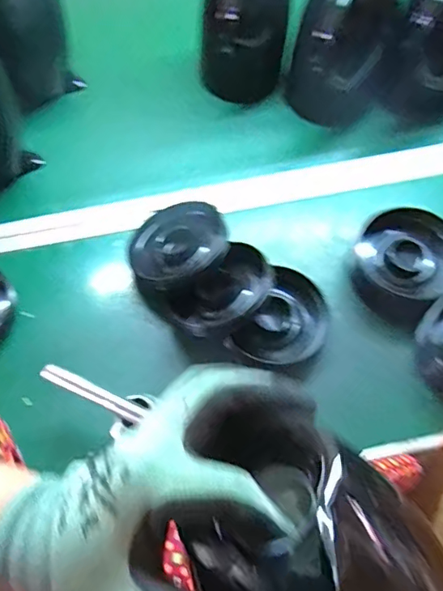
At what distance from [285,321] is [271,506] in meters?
0.382

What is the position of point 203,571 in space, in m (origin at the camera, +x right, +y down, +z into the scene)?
(-0.008, 0.119, 0.216)

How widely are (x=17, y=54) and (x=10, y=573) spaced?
628mm

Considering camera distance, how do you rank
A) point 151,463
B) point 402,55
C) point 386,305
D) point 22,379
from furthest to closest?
point 402,55
point 386,305
point 22,379
point 151,463

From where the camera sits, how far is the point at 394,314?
2.021 ft

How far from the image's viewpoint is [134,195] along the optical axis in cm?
67.4

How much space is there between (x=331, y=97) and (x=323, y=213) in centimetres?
17.5

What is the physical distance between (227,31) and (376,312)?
0.391m

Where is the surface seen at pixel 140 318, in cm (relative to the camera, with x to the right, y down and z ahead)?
(-9.8, 2.8, 60.1)

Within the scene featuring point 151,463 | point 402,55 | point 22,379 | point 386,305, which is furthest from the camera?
point 402,55

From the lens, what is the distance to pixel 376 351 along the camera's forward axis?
0.604 metres

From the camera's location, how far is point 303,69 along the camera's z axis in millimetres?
722

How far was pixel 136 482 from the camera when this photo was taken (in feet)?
0.698

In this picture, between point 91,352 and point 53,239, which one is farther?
point 53,239

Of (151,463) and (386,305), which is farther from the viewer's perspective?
(386,305)

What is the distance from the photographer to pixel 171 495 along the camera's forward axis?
0.687 ft

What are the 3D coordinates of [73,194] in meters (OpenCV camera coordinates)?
(-0.200, -0.135, 0.672)

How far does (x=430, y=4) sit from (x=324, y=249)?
0.298m

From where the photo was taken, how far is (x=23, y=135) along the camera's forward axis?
0.698 m

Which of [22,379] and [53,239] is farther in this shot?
[53,239]

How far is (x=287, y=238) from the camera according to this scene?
2.169ft

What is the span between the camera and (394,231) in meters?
0.624

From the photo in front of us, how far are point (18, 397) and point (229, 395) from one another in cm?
38.9
